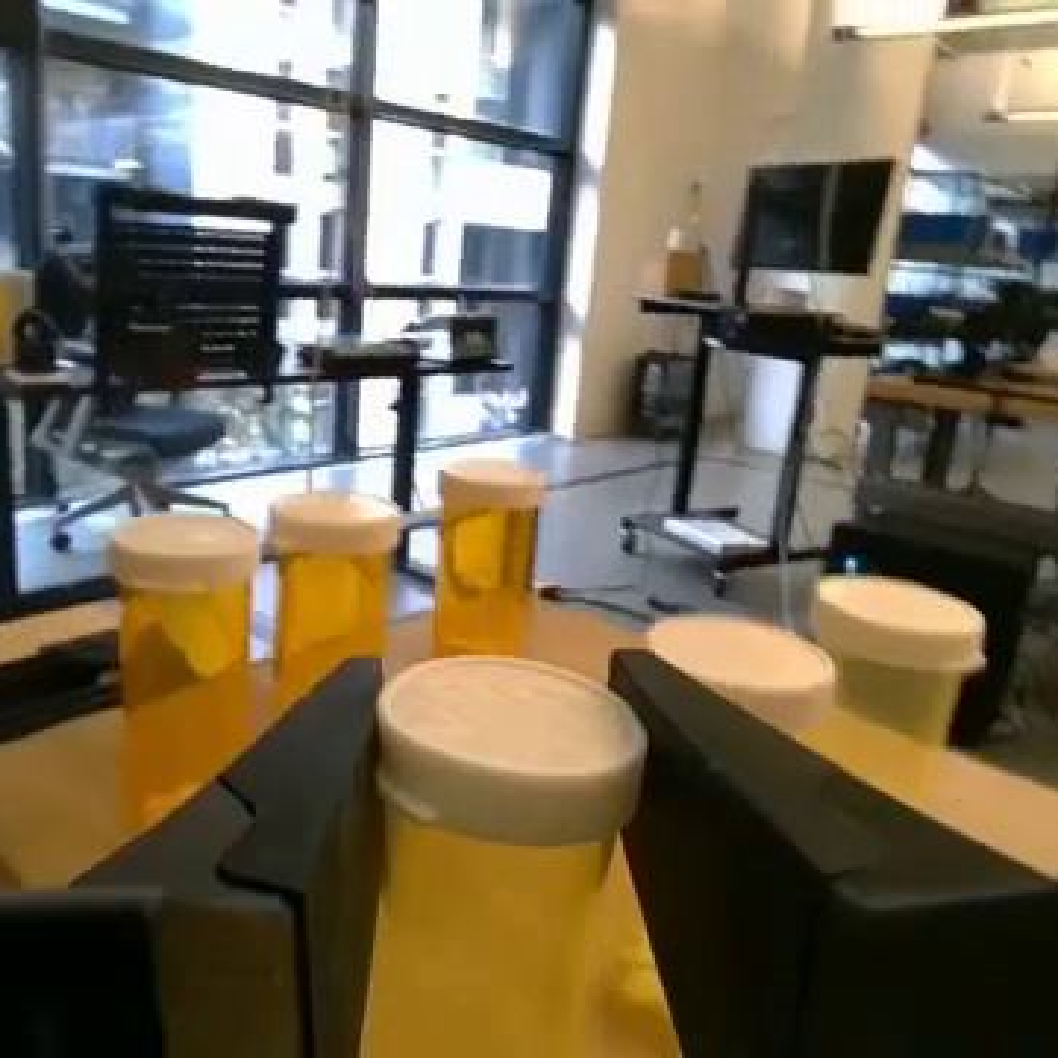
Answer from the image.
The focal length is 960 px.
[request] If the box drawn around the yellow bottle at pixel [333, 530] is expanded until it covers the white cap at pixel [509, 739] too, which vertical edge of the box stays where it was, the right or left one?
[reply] left
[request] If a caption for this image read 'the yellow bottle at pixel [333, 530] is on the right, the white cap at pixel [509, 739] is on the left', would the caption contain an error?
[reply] yes
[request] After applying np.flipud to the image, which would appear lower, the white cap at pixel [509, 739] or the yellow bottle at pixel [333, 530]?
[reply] the yellow bottle
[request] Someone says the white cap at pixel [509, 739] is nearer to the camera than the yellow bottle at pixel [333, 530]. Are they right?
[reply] yes
